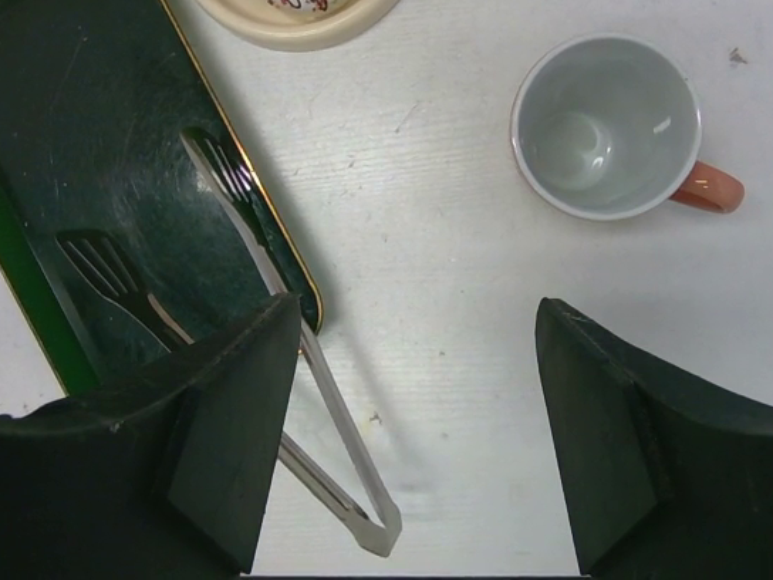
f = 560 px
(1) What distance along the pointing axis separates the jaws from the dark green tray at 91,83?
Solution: 23.3 cm.
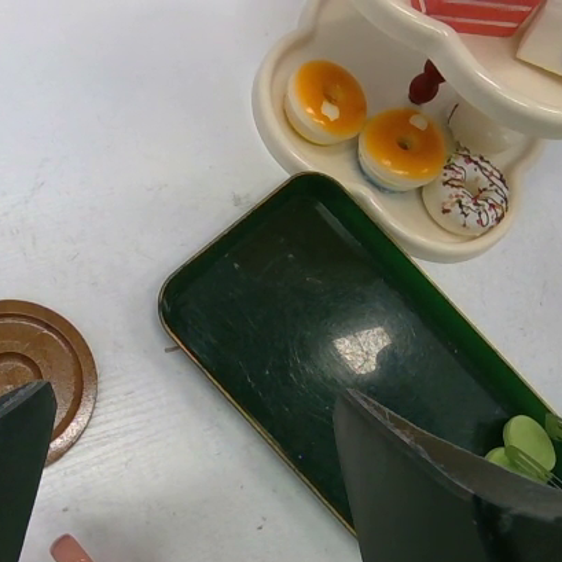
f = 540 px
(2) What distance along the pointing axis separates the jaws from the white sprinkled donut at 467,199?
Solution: 27.0 cm.
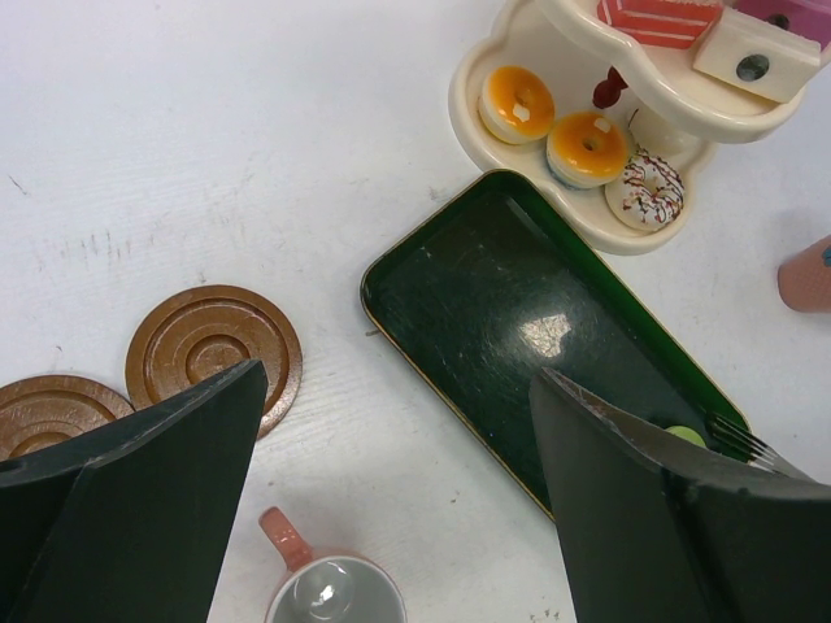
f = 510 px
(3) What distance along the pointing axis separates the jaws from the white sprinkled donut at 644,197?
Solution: 27.1 cm.
